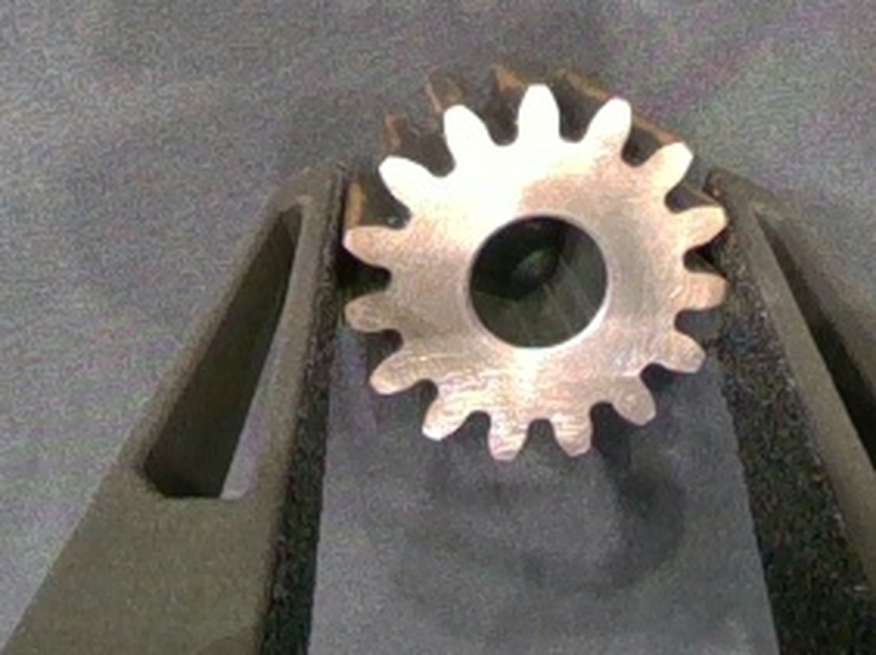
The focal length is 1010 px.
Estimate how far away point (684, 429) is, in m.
0.144
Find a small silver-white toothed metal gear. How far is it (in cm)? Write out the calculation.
Pixel: (542, 181)
Endpoints: (527, 88), (543, 417)
Apparent size = √((543 - 527)² + (417 - 88)²) = 329 px
Actual size ≈ 3.9 cm
Depth = focal length × actual size / apparent size = 1010 × 3.9 / 329 = 12.0 cm
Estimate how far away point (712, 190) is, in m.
0.126
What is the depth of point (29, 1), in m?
0.117
